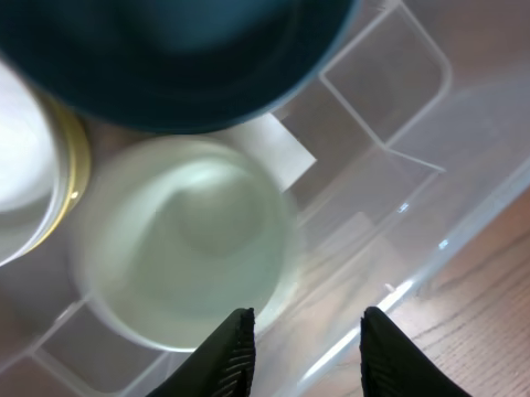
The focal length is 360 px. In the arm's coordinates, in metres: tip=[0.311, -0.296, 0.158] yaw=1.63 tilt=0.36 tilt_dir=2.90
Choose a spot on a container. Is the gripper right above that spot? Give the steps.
Container: at (465, 87)
Where the gripper would land: (272, 220)
Error right in the picture ≈ 0.140 m
Error up in the picture ≈ 0.098 m
Picture right, in the arm's axes = (cos(yaw), sin(yaw)) = (cos(1.63), sin(1.63)) = (-0.059, 0.998)
Picture up, in the arm's axes = (-sin(yaw), cos(yaw)) = (-0.998, -0.059)
Move = error right * picture right + error up * picture up = 0.140 * (-0.059, 0.998) + 0.098 * (-0.998, -0.059) = (-0.106, 0.134) m
Target = tip + move = (0.311, -0.296) + (-0.106, 0.134) = (0.205, -0.162) m
Distance to move = sqrt((-0.106)^2 + 0.134^2) = 0.171 m
Lined up (within 0.02 m)? 0.171 >= 0.02, so no
